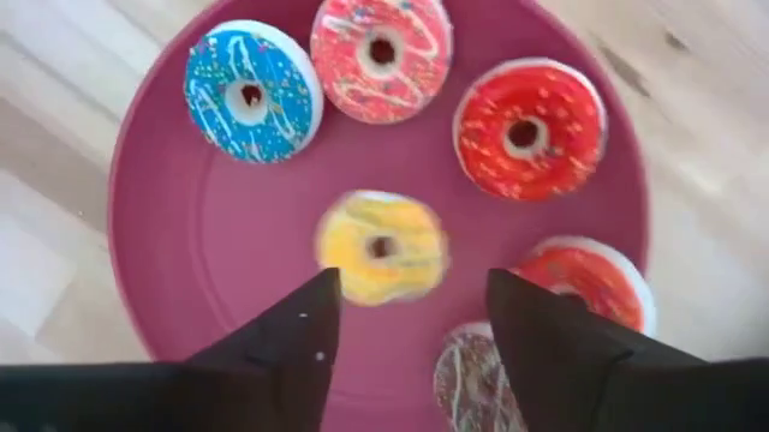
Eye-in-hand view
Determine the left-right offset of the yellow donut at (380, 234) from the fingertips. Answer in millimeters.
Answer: left by 11 millimeters
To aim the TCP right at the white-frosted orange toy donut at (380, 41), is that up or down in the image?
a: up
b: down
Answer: a
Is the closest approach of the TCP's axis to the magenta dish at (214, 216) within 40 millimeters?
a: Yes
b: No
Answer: b
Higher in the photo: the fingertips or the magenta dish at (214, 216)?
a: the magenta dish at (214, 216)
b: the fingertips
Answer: a
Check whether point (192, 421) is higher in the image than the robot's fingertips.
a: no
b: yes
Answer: a
